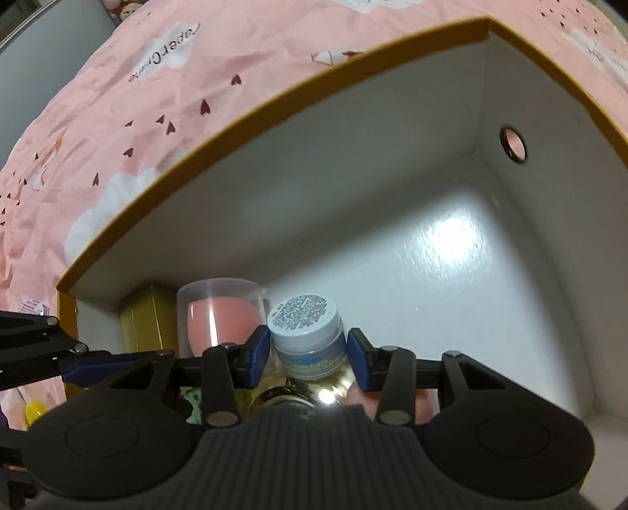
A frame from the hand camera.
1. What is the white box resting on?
pink patterned fabric
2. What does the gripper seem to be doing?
picking up a small jar
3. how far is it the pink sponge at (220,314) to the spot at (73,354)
around 4 inches
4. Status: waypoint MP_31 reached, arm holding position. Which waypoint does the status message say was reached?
MP_31
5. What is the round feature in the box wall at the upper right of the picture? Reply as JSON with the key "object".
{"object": "hole"}
